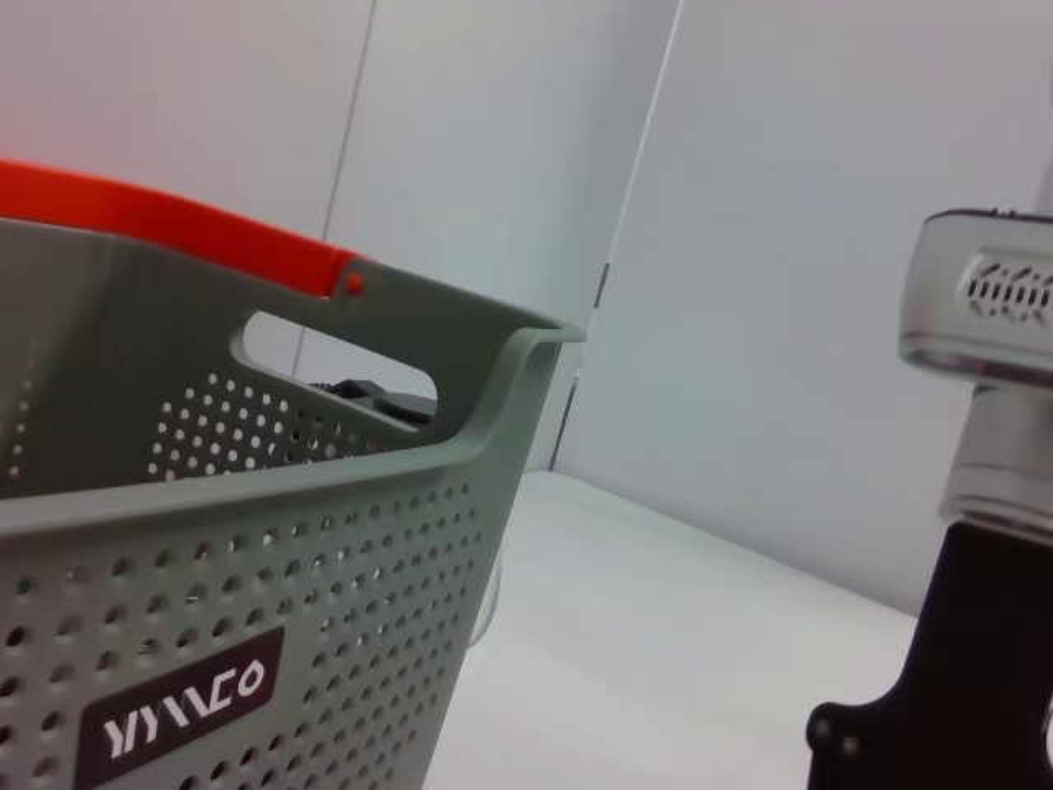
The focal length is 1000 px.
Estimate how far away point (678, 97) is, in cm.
90.5
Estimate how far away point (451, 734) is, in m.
0.454
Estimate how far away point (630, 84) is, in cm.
87.5
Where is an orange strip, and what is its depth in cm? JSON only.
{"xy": [50, 196], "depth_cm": 43.5}
